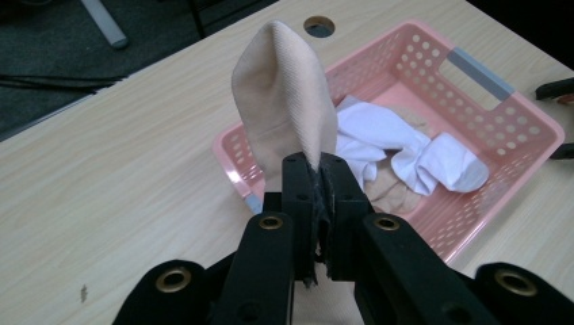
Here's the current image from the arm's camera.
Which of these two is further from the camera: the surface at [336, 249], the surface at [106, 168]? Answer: the surface at [106, 168]
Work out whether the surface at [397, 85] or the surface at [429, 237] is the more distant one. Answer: the surface at [397, 85]
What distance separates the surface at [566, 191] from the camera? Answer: roughly 0.360 m
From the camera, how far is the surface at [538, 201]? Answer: roughly 0.352 m
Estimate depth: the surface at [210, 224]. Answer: roughly 0.322 m
